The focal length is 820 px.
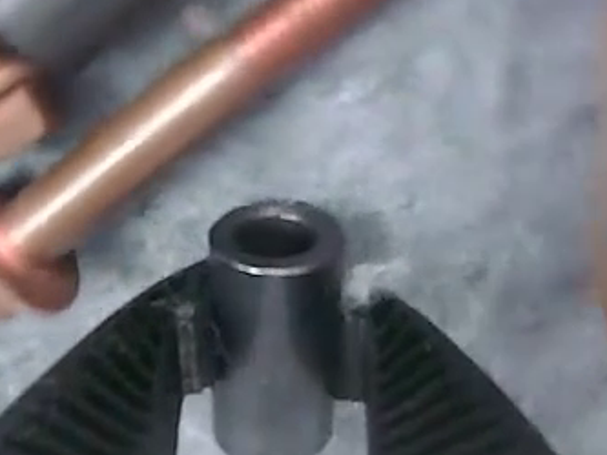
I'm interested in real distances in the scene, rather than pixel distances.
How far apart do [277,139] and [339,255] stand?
0.062ft

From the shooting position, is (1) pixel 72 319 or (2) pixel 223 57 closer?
(2) pixel 223 57

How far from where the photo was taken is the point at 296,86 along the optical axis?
111 millimetres

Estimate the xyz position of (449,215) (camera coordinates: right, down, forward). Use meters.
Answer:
(0.022, -0.002, 0.121)

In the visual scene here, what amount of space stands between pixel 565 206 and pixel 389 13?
4.0 centimetres

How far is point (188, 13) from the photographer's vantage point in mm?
106

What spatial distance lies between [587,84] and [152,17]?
6.0 cm

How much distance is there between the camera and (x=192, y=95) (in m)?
0.102

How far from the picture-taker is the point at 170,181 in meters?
0.118

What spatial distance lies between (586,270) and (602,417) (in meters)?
0.029

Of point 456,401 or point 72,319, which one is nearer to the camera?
point 456,401

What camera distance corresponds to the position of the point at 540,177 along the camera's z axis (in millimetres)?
118

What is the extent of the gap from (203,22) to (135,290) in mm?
43

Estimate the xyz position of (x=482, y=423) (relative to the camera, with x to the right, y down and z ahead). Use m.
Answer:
(0.021, 0.023, 0.098)

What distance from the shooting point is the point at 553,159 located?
0.117 meters

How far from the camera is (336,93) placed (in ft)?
0.366

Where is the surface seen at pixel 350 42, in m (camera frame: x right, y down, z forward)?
(0.006, -0.025, 0.108)

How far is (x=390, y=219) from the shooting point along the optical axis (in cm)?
12.1

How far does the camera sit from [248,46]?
0.100m

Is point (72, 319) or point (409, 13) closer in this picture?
point (409, 13)
